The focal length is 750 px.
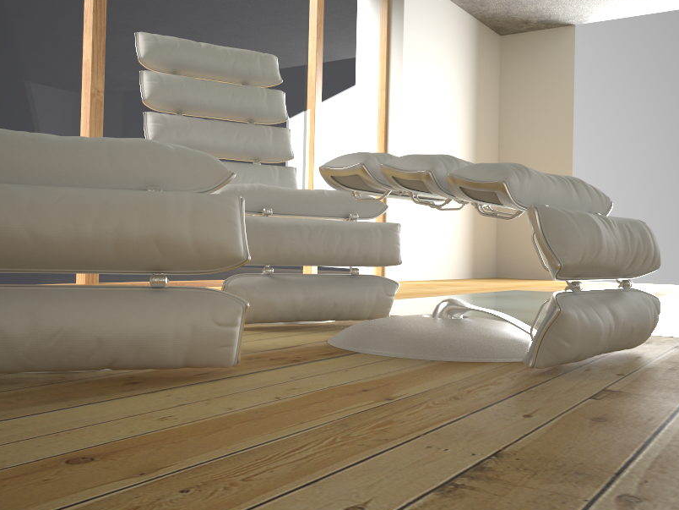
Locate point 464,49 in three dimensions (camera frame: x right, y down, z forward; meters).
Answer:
(1.14, -1.88, 6.86)

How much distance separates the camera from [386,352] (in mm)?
1545

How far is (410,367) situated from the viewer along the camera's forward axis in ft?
4.57

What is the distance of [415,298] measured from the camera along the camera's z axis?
11.7ft

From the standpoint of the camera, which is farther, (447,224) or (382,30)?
(447,224)

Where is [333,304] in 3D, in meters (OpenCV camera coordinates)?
(-0.02, 0.14, 2.07)

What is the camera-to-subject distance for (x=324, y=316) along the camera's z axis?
2.08m

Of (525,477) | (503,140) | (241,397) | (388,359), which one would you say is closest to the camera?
(525,477)

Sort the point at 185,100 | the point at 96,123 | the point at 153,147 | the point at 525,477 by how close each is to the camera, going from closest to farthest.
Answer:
the point at 525,477
the point at 153,147
the point at 185,100
the point at 96,123

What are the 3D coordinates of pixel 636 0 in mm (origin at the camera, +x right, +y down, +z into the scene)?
(2559, -2195, 6537)

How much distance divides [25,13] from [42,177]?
238 cm

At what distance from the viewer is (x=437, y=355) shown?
1.50 m

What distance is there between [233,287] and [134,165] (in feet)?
2.34

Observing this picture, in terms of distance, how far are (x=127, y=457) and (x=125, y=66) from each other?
3268 mm

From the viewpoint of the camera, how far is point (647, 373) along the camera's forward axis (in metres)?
1.41

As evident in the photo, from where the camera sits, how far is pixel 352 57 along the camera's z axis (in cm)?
551

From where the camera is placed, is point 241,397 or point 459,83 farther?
point 459,83

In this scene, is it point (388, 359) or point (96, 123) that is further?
point (96, 123)

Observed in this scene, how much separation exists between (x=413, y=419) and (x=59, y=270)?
58cm

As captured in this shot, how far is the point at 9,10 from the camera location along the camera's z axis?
313 cm

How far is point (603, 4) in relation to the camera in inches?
262

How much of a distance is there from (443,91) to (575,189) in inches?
199

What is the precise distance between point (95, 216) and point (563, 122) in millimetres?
6791
